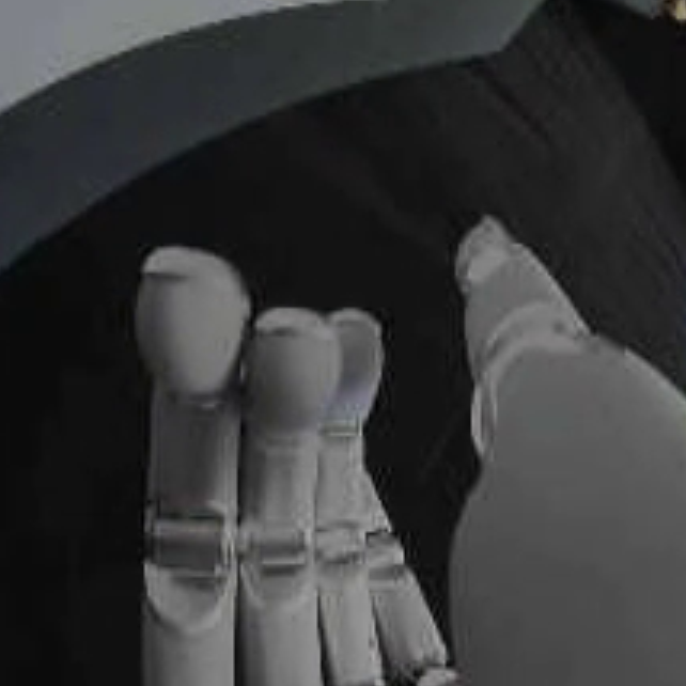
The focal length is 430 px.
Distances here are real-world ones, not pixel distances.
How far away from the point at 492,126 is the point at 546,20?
3.080 ft

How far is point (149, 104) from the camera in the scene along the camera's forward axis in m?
0.268

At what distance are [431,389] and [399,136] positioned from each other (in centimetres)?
50.1

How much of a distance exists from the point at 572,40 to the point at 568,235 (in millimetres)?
1149

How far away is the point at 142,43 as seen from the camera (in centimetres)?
22.0

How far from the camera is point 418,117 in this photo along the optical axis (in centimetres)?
102.2

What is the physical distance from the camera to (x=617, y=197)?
4.834ft

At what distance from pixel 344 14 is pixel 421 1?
0.114m

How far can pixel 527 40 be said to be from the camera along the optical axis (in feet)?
4.830

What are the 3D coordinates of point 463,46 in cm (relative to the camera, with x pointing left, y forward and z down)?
(-15.5, 57.4, -35.4)

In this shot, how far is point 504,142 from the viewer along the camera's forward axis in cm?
117.7

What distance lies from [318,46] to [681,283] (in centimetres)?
200.9

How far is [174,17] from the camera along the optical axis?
0.223 meters

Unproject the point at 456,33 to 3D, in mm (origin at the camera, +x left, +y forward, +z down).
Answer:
(-133, 526, -340)

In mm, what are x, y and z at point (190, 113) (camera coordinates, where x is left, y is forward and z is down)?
(118, 311, -137)

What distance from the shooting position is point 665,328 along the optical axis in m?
1.366

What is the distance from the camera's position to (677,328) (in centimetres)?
143.6

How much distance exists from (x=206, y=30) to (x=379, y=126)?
74.5cm
